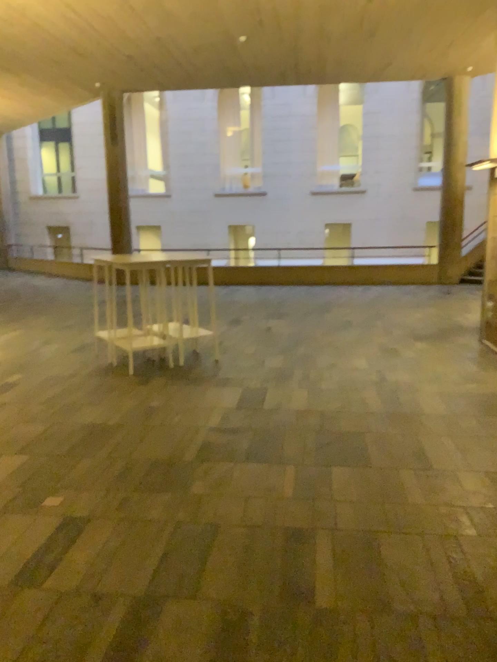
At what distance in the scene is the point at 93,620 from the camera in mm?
2180

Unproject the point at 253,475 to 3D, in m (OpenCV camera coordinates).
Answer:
(0.04, 0.94, 3.43)

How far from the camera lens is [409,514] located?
2930mm

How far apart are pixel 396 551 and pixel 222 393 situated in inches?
96.5

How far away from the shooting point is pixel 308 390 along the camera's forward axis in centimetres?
488

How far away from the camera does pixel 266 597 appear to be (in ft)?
7.56

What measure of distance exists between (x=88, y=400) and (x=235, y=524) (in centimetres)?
231

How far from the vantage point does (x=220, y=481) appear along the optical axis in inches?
132

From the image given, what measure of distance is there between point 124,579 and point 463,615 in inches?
55.6

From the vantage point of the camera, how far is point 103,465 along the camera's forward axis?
140 inches

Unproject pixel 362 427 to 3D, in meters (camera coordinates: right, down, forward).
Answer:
(0.86, 0.77, 4.16)

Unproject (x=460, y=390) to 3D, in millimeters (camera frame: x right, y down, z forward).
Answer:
(1869, 585, 4852)

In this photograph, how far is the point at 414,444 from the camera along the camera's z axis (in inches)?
150

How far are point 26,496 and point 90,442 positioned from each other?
0.80 m

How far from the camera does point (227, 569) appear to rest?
8.20ft

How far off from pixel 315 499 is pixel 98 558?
121 cm

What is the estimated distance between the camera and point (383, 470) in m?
3.45

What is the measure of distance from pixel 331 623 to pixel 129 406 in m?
2.83
